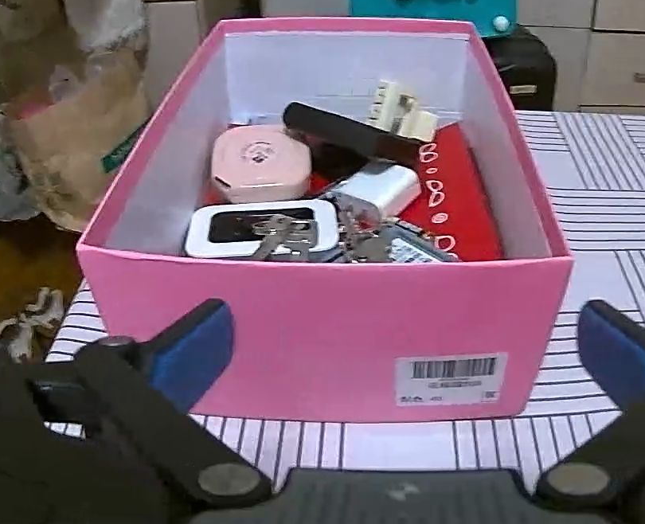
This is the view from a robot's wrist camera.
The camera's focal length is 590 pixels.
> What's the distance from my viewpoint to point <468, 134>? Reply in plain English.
The distance from the camera to point <468, 134> is 45.8 centimeters.
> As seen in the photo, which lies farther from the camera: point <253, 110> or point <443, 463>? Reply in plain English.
Of point <253, 110> and point <443, 463>, the one sitting further away is point <253, 110>.
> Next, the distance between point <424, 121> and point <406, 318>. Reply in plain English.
The Euclidean distance from point <424, 121> to point <406, 318> measures 26.5 centimeters.
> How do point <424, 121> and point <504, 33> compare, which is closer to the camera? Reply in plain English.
Between point <424, 121> and point <504, 33>, the one that comes first in depth is point <424, 121>.
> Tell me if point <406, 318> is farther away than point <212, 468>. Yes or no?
Yes.
